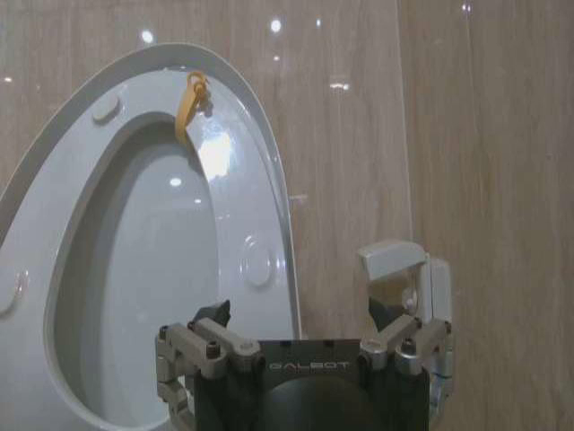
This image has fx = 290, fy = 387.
In camera coordinates, the surface at (119, 191) has a depth of 39.5 centimetres.
The 3D distance between the surface at (534, 292) and the raised lid at (153, 269) comes to 52.4 centimetres.
The 3D distance between the surface at (534, 228) and the surface at (133, 321) comes to 54.9 centimetres.
The distance between the lens and the raised lid at (153, 269) is 38.6 centimetres.
Of the surface at (458, 162) and the surface at (534, 228), the camera is farther from the surface at (458, 162).
